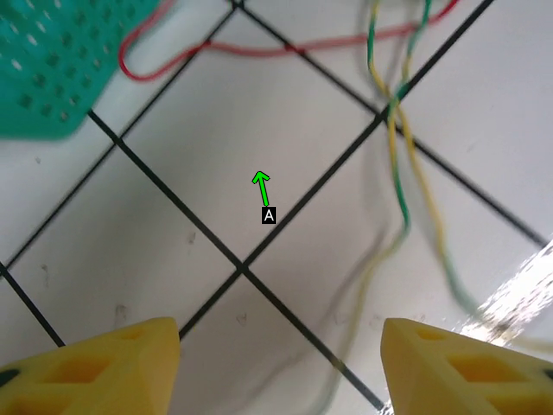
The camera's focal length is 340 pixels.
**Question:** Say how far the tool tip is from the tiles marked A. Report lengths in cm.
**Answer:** 9.5 centimeters

